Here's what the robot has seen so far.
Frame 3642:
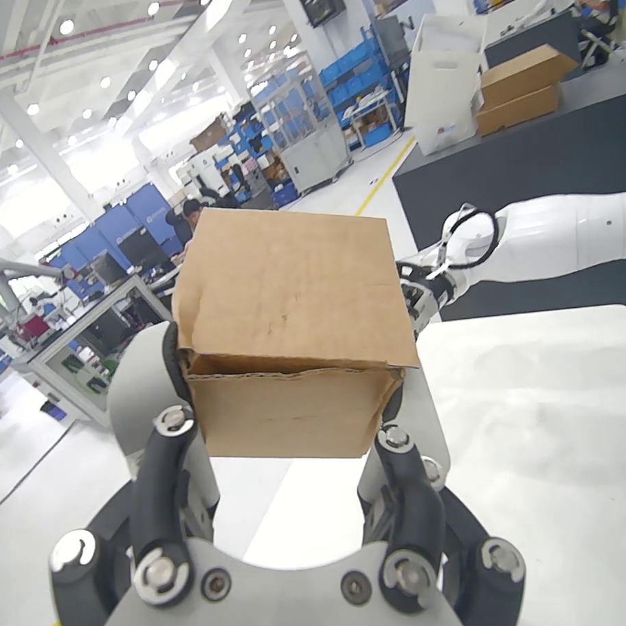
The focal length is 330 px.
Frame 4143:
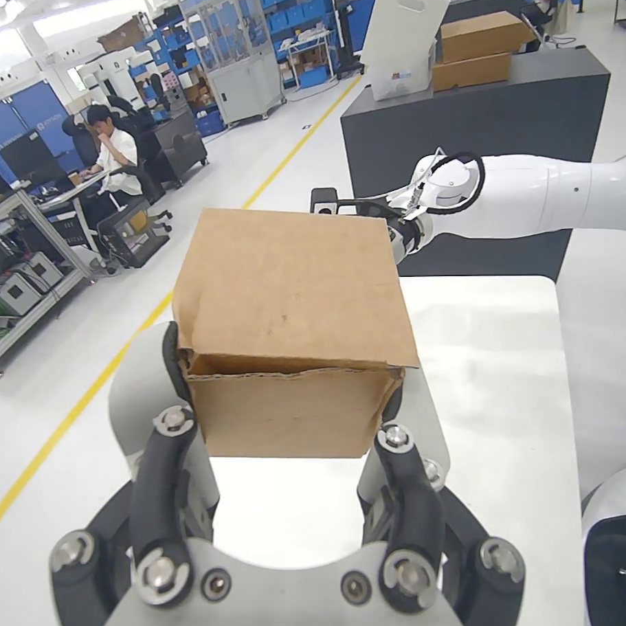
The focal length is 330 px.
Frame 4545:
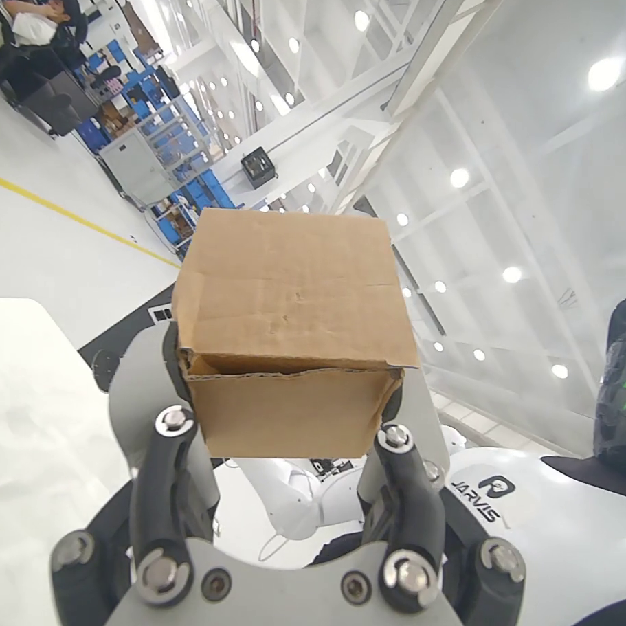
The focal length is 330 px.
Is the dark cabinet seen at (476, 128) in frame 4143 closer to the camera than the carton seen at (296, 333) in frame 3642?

No

